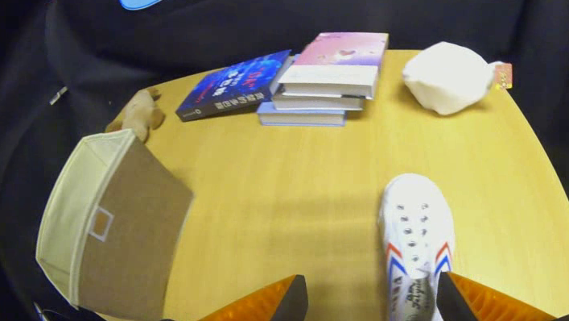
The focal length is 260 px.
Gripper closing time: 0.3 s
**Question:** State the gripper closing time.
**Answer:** 0.3 s

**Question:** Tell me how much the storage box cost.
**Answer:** I can't tell the price of the storage box from the photo.

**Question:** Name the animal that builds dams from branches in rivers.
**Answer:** The beaver.

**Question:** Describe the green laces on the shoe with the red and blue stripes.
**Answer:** The shoe with the red and blue stripes has no green laces; it is white with empty-looking eyelets.

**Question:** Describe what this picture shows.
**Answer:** A yellow wooden tabletop holds a fabric storage box, some books, a white shoe, a white rounded object and a small brown object, with orange and black gripper fingers at the bottom edge.

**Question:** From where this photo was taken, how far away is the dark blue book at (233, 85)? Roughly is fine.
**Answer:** 55 cm.

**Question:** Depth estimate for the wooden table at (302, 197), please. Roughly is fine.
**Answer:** 37 cm.

